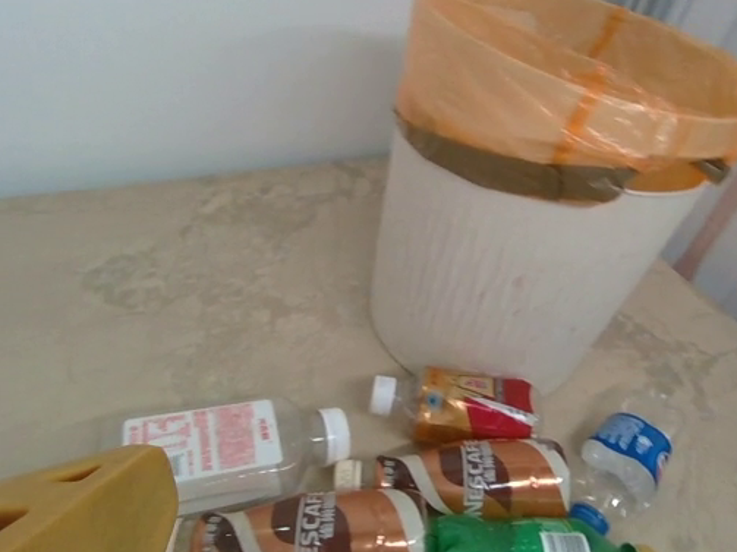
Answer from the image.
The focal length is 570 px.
Q: If a robot that mixes up left and right were told to grab the one on the left in this view, which of the white label at (208, 442) or the white cap at (384, 384) would it grab?
A: the white cap
Q: Should a gripper that must stay clear of the white label at (208, 442) avoid moving left from the white cap at (384, 384), as seen by the camera?
A: yes
